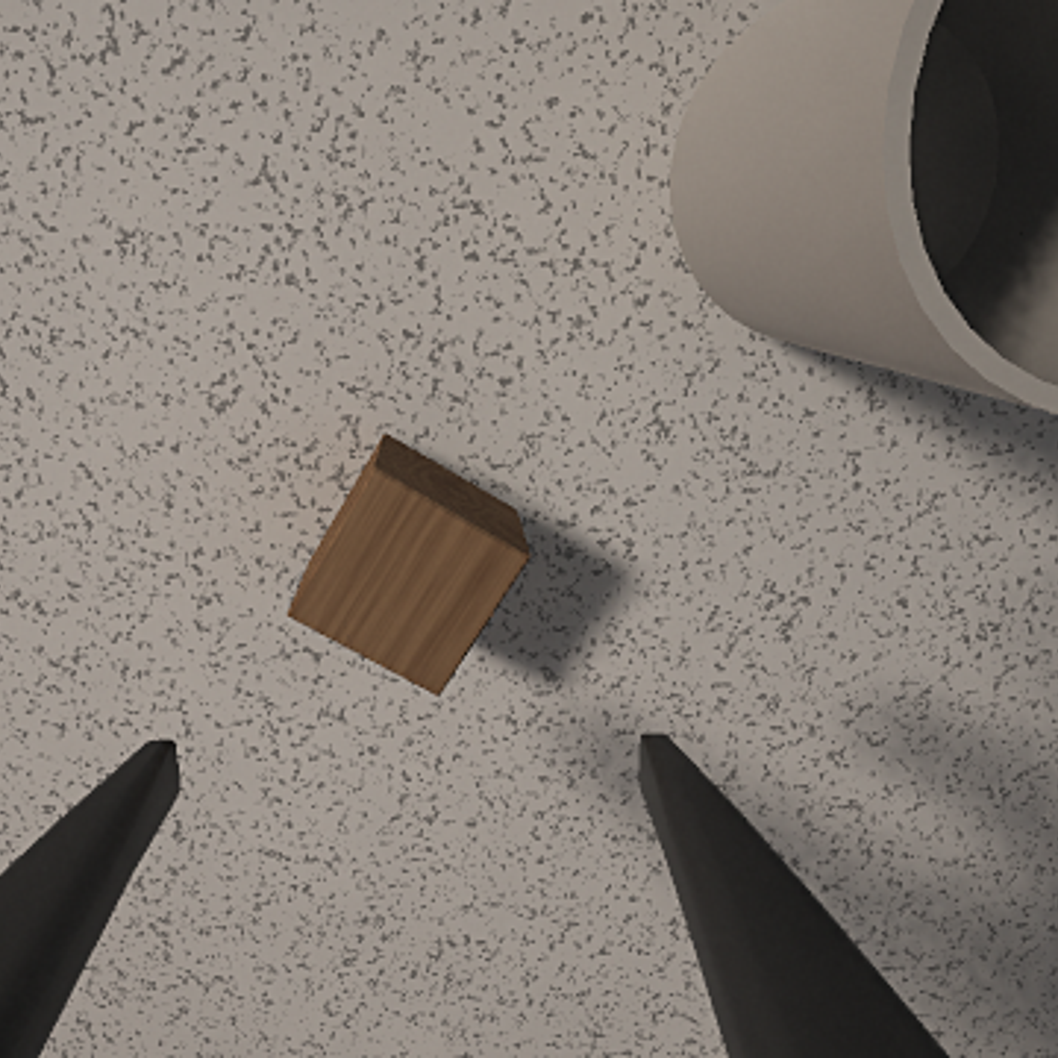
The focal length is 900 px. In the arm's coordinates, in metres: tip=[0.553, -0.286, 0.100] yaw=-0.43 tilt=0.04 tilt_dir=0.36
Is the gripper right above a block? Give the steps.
Block: at (412, 565)
Going straight down, the gripper lands at: (416, 625)
Error right in the picture ≈ 0.000 m
Error up in the picture ≈ 0.012 m
Picture right, in the arm's axes = (cos(yaw), sin(yaw)) = (cos(-0.43), sin(-0.43)) = (0.909, -0.417)
Picture up, in the arm's axes = (-sin(yaw), cos(yaw)) = (0.417, 0.909)
Move = error right × picture right + error up × picture up = 0.000 × (0.909, -0.417) + 0.012 × (0.417, 0.909) = (0.005, 0.011) m
Target = tip + move = (0.553, -0.286) + (0.005, 0.011) = (0.558, -0.275) m
Length of the move = √(0.005² + 0.011²) = 0.012 m
Lined up (within 0.02 m)? 0.012 < 0.02, so yes
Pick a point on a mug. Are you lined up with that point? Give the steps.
Mug: at (1056, 192)
Going straight down, the gripper lands at: (416, 625)
Error right in the picture ≈ 0.125 m
Error up in the picture ≈ 0.082 m
Picture right, in the arm's axes = (cos(yaw), sin(yaw)) = (cos(-0.43), sin(-0.43)) = (0.909, -0.417)
Picture up, in the arm's axes = (-sin(yaw), cos(yaw)) = (0.417, 0.909)
Move = error right × picture right + error up × picture up = 0.125 × (0.909, -0.417) + 0.082 × (0.417, 0.909) = (0.148, 0.022) m
Target = tip + move = (0.553, -0.286) + (0.148, 0.022) = (0.701, -0.264) m
Length of the move = √(0.148² + 0.022²) = 0.150 m
Lined up (within 0.02 m)? 0.150 ≥ 0.02, so no
